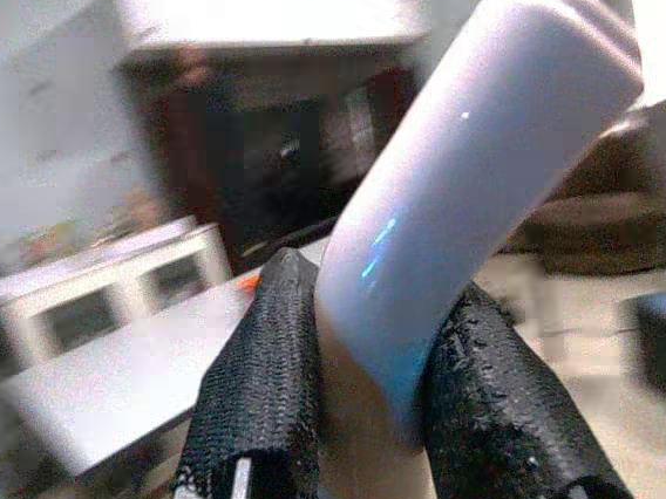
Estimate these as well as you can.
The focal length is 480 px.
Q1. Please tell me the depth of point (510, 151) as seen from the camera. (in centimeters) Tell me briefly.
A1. 6.3 cm, roughly.

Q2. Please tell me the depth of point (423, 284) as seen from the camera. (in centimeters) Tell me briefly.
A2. 6.8 cm, roughly.

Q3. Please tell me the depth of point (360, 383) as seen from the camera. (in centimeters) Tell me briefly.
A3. 7.4 cm, roughly.

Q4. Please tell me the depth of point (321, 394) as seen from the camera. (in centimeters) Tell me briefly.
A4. 7.6 cm, roughly.

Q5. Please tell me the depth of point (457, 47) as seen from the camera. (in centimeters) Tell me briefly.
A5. 6.8 cm, roughly.

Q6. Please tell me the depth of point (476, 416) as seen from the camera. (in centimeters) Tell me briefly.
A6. 5.9 cm, roughly.

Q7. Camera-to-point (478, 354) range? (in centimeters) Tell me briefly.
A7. About 6.4 cm.

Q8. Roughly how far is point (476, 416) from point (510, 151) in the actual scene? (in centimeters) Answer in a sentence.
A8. They're about 3.4 cm apart.

